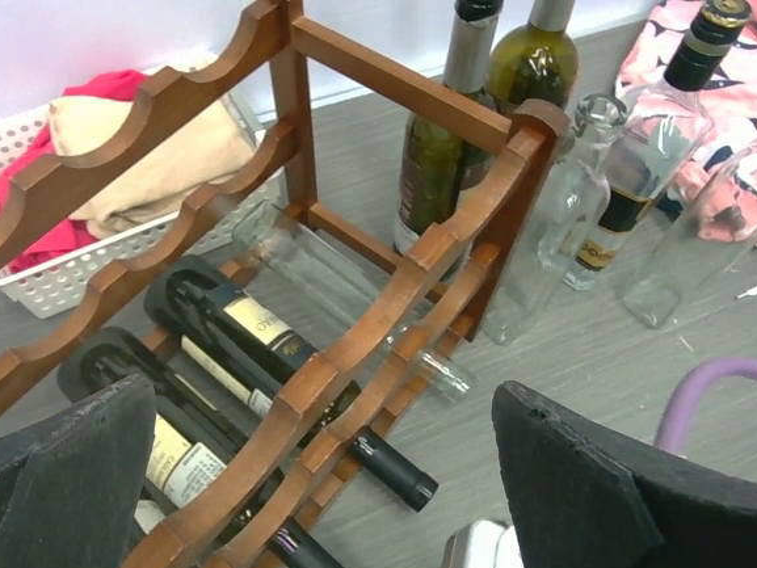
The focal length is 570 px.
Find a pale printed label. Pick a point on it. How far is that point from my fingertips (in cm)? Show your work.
Where the fingertips would meet: pixel (322, 386), depth ≈ 14.9 cm
Pale printed label: pixel (264, 324), depth ≈ 46.9 cm
Forward = object depth - fingertip depth = 46.9 - 14.9 = 32.0 cm
Right of the fingertips ≈ -5.3 cm
Down from the fingertips ≈ -1.3 cm
Straight-line distance = √(forward² + right² + down²) = √(32.0² + (-5.3)² + (-1.3)²) = 32.5 cm
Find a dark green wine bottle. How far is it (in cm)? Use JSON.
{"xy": [534, 59], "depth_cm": 44.0}
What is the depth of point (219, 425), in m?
0.45
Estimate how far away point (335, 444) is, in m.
0.35
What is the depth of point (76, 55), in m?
0.59
